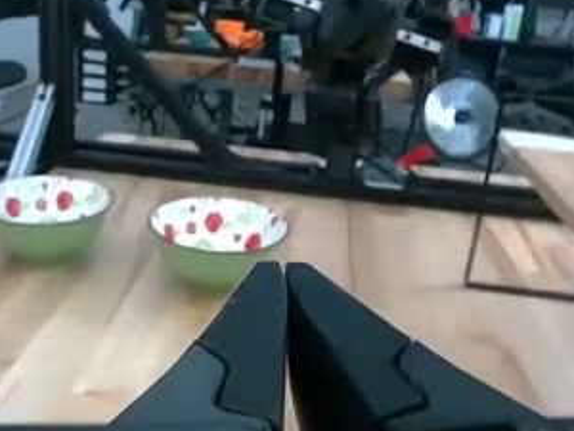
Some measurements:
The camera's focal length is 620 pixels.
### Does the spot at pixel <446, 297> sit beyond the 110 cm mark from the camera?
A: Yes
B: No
B

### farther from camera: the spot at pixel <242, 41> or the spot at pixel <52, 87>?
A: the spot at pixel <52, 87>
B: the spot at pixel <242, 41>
B

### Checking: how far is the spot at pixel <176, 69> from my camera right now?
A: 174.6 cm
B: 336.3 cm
A

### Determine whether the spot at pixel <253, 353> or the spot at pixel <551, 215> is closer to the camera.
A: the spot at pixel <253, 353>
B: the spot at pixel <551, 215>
A

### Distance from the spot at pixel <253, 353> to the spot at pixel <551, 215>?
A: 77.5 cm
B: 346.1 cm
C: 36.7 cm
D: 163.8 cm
A

